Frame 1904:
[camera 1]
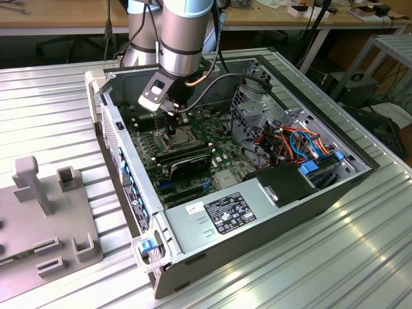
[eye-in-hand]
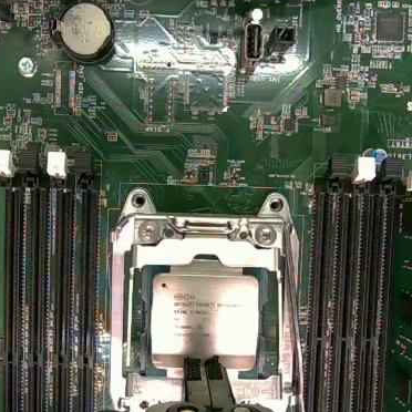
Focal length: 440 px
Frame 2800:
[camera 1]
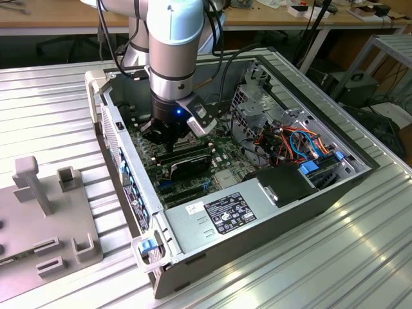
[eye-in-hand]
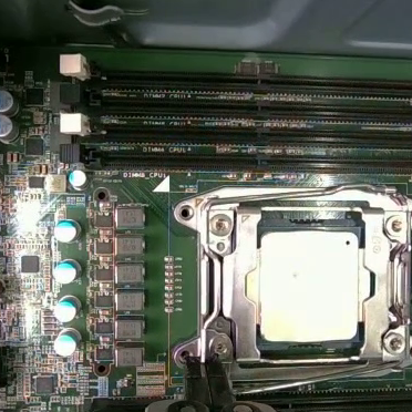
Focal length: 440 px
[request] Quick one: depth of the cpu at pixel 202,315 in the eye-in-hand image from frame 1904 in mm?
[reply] It's roughly 176 mm from the lens.
